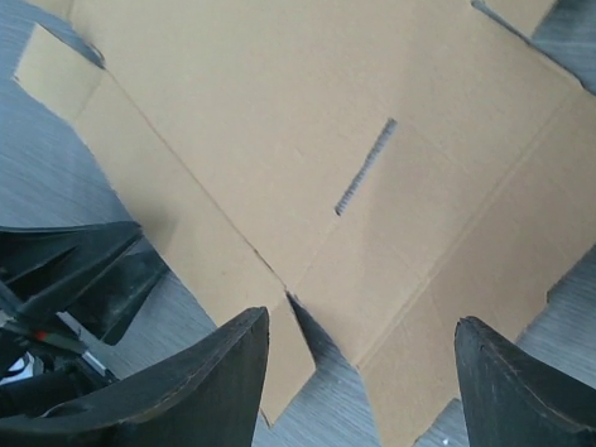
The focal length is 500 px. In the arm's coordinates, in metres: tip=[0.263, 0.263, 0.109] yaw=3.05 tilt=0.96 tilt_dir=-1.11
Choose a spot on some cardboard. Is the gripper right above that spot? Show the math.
Cardboard: at (326, 133)
Where the gripper would land: (487, 287)
Gap right in the image ≈ -0.092 m
Gap up in the image ≈ 0.076 m
Image right, in the arm's axes = (cos(yaw), sin(yaw)) = (cos(3.05), sin(3.05)) = (-0.996, 0.091)
Image up, in the arm's axes = (-sin(yaw), cos(yaw)) = (-0.091, -0.996)
Move = gap right × image right + gap up × image up = -0.092 × (-0.996, 0.091) + 0.076 × (-0.091, -0.996) = (0.085, -0.084) m
Goal = tip + move = (0.263, 0.263) + (0.085, -0.084) = (0.348, 0.179) m
Distance to move = √(0.085² + (-0.084)²) = 0.120 m
Lined up (within 0.02 m)? 0.120 ≥ 0.02, so no
